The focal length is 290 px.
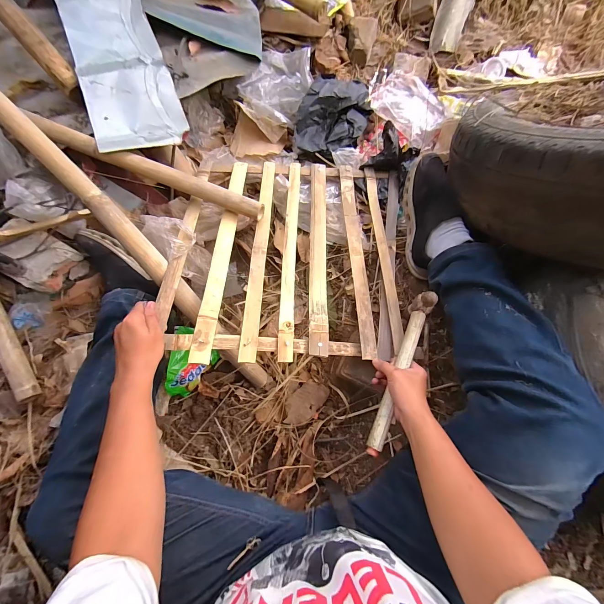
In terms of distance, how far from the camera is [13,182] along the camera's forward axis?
0.642m

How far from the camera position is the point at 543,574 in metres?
0.282

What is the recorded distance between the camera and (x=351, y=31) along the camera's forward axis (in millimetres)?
838

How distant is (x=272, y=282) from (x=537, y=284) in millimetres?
520

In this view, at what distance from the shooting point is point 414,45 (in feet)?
2.871

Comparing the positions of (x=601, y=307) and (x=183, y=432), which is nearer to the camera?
(x=601, y=307)

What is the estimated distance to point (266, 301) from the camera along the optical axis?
2.170 ft

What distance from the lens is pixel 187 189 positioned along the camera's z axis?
0.638 meters

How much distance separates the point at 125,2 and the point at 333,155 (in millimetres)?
667

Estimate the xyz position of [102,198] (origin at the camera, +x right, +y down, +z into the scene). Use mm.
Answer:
(-367, -191, 528)

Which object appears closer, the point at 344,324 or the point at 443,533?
the point at 443,533

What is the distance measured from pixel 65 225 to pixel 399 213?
78.1cm

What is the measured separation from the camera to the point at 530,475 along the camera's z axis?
13.94 inches

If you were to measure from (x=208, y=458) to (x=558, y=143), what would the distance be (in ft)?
2.638

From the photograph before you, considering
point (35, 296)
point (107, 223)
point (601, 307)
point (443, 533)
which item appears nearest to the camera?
point (443, 533)

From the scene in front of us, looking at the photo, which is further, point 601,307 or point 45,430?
point 45,430

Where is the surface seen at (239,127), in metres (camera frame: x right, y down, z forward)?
(-0.183, -0.508, 0.836)

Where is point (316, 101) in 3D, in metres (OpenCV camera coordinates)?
(0.038, -0.535, 0.766)

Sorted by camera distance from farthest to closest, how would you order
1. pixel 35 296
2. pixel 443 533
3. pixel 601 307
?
pixel 35 296 > pixel 601 307 > pixel 443 533

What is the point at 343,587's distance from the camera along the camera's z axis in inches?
11.12

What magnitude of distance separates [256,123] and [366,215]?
406 mm

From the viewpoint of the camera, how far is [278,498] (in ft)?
1.852

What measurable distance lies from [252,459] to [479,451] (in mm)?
409
